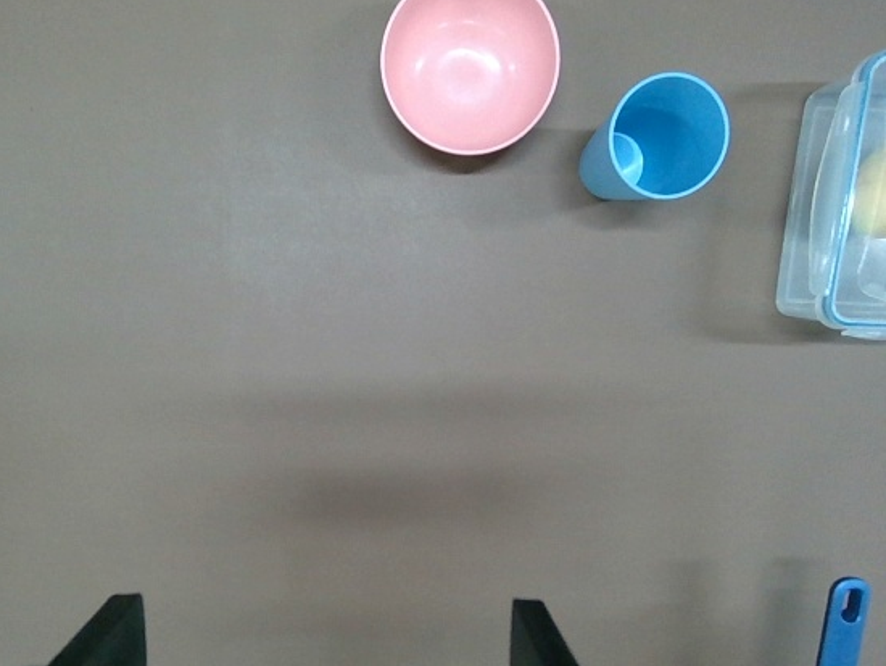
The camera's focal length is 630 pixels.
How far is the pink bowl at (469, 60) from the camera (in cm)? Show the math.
True size ≈ 13.5 cm
Opposite edges: (382, 74), (558, 74)
Apparent size = 558 − 382 = 176 px
Depth = focal length × true size ÷ apparent size = 630 × 13.5 ÷ 176 = 48.3 cm
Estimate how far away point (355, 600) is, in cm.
59.0
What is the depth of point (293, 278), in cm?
54.4
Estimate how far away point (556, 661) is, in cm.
11.8
